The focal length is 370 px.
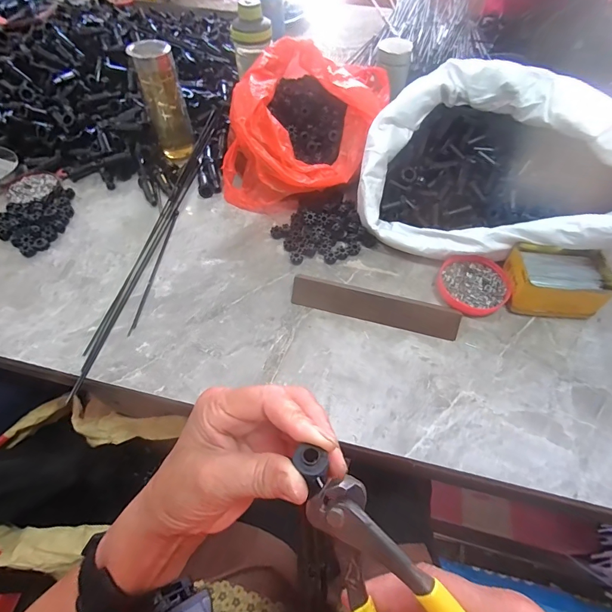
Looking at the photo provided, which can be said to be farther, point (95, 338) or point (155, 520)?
point (95, 338)

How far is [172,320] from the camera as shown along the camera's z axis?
0.49 m

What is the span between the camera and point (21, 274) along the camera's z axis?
1.752 ft

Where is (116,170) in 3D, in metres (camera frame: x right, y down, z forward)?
(-0.328, -0.234, 0.643)

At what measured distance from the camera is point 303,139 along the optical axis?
2.165 feet

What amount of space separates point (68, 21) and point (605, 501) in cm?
119.5

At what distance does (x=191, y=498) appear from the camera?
0.21m

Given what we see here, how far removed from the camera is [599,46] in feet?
2.36

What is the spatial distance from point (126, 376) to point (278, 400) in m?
0.31

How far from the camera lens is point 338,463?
0.21m

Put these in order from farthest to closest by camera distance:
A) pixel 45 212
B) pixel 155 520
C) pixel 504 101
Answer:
1. pixel 45 212
2. pixel 504 101
3. pixel 155 520

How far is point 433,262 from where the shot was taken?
0.54 m

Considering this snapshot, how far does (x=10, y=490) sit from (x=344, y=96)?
78.0 cm

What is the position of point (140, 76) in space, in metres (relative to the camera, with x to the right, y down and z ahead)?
(-0.252, -0.350, 0.565)

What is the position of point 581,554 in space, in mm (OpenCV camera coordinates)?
(677, 611, 912)

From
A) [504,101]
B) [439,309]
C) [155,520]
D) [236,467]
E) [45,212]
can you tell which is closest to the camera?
[236,467]

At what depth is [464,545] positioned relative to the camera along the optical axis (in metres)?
0.99

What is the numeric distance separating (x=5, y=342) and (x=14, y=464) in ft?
0.77

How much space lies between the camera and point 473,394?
16.96 inches

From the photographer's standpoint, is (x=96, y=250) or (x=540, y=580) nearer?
(x=96, y=250)

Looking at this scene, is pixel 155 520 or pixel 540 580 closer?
pixel 155 520

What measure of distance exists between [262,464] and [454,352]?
33.1cm

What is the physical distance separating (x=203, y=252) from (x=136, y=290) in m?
0.11
